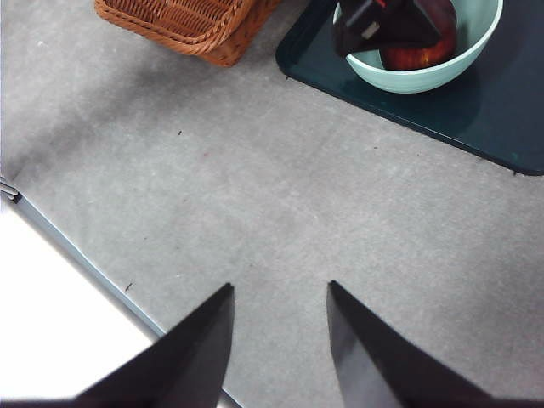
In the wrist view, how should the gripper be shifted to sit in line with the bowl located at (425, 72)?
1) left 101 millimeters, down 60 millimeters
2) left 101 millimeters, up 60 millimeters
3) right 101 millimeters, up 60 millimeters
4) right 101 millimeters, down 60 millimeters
3) right 101 millimeters, up 60 millimeters
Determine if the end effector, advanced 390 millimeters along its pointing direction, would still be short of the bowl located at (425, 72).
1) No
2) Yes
1) No
